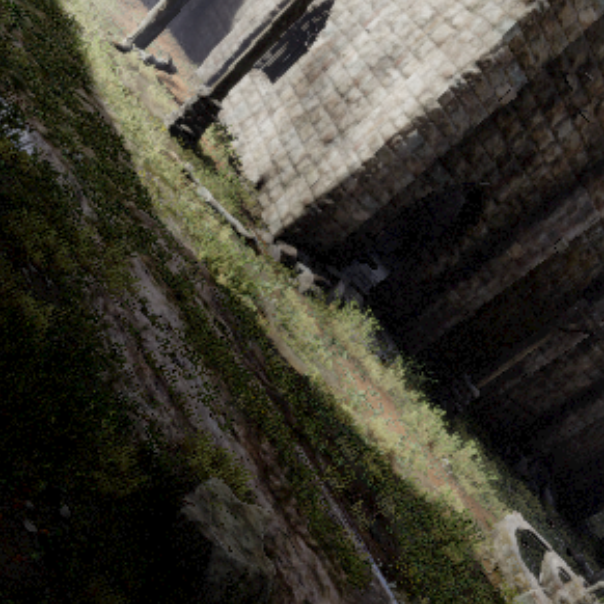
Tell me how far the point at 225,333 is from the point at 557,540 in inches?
632

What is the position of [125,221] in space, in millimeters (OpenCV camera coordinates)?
(-2624, -1122, 10083)

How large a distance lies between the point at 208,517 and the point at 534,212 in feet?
47.7

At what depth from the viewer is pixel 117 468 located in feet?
19.2

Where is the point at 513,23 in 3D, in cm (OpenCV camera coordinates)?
(420, -539, 1447)

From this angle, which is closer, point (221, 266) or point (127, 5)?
point (221, 266)

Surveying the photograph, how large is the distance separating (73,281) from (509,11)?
11.3 m

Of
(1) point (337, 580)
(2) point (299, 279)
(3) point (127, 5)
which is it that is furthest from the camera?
(3) point (127, 5)

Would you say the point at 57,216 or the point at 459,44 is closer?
the point at 57,216

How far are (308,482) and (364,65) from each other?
12.6 metres

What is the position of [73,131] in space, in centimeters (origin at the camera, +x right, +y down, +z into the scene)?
(-361, -258, 1094)

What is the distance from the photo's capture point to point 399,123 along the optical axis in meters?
15.3

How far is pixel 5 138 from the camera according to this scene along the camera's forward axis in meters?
8.74

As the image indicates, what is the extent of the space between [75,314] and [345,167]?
9.72 metres

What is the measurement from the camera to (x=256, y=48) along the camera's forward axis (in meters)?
15.0

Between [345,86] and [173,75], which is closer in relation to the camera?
[345,86]

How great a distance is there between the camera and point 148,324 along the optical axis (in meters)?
8.25

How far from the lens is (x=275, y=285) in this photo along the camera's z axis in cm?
1377

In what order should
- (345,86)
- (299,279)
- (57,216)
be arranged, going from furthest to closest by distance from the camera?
(345,86) > (299,279) > (57,216)

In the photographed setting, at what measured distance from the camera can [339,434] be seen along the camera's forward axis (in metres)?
10.7

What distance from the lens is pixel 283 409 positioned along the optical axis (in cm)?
958

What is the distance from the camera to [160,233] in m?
10.8

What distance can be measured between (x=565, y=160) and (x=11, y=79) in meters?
13.0
